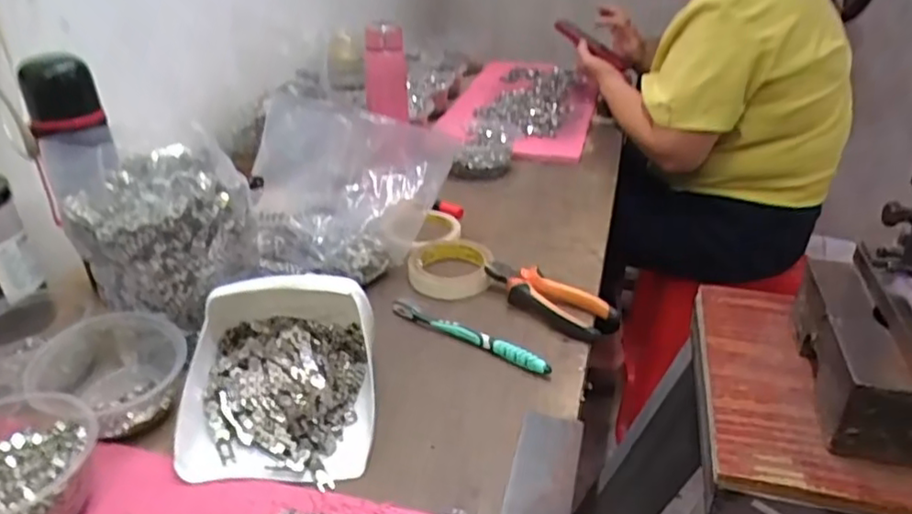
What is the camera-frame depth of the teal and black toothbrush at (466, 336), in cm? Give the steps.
Edge pixels: (393, 302), (552, 371)
Real size across the line of sight ≈ 17.1 cm
Apparent size = √((552 − 393)² + (371 − 302)²) = 173 px
Focal length ≈ 640 px
Depth = focal length × real size ÷ apparent size = 640 × 17.1 ÷ 173 = 63.3 cm
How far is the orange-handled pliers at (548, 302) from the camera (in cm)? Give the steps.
Edge pixels: (484, 268), (616, 331)
Real size across the line of sight ≈ 15.3 cm
Apparent size = √((616 − 484)² + (331 − 268)²) = 146 px
Depth = focal length × real size ÷ apparent size = 640 × 15.3 ÷ 146 = 67.1 cm
